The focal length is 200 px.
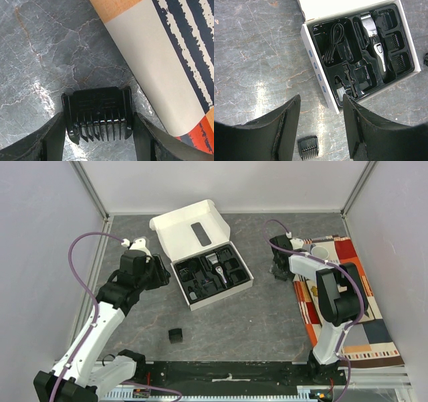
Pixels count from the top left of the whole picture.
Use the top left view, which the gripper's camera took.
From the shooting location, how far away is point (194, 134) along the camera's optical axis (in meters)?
0.14

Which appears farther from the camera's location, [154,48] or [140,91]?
[140,91]

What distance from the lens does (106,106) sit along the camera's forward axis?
0.455 feet

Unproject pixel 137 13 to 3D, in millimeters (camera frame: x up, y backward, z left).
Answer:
(39, -120, -18)

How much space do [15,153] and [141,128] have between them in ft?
0.23

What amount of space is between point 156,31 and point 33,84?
9.3cm

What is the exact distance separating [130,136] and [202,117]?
55 millimetres

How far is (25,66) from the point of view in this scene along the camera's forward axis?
0.14 meters

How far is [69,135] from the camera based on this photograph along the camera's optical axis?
0.14m

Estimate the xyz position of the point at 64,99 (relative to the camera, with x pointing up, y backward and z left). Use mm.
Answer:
(-14, -141, 30)

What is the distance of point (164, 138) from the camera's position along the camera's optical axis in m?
0.09

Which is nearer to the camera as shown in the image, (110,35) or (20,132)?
(110,35)

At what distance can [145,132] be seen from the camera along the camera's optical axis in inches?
4.23

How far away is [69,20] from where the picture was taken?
0.14 metres

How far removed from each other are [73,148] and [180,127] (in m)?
0.08

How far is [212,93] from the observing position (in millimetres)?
147
